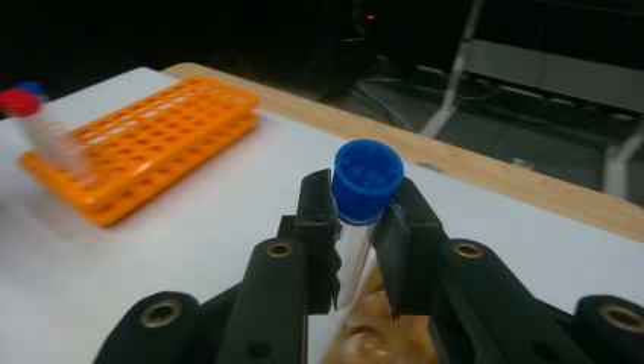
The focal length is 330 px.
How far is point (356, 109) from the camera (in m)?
1.76
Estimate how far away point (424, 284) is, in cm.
7.9
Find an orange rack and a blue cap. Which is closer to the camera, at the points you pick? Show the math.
Orange rack: at (146, 143), depth ≈ 36.1 cm
Blue cap: at (369, 172), depth ≈ 8.6 cm
Depths: 8.6 < 36.1
Closer: blue cap
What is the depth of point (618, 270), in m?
0.30
